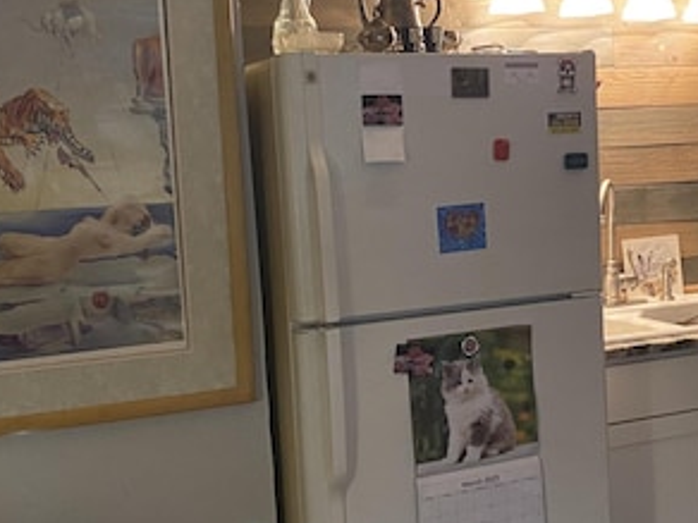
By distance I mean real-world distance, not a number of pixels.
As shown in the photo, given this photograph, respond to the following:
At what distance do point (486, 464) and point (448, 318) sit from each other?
1.08 ft

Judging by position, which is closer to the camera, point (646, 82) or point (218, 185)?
point (218, 185)

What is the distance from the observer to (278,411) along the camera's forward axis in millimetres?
2485

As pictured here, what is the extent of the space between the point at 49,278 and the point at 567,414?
1120 mm

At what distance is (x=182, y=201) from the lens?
2.30 m

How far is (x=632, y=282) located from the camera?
3.51 metres

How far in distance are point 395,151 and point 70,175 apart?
619 mm

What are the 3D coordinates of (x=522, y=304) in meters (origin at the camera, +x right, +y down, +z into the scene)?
(0.37, 0.09, 2.48)

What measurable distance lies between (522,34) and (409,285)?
1275mm

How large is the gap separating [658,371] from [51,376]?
4.79 ft

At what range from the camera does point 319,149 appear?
7.53 feet

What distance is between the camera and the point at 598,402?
2560mm

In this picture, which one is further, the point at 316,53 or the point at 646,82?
the point at 646,82

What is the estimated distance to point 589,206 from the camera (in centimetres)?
252

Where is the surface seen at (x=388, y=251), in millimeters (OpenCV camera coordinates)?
(82, -19, 2358)

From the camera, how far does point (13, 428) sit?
87.3 inches

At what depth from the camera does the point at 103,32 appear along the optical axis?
223cm

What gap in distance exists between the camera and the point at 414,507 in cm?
241

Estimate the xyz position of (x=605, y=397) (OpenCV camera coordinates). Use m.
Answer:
(0.59, 0.31, 2.61)

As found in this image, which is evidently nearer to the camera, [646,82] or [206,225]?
[206,225]

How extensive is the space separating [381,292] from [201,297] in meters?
0.35
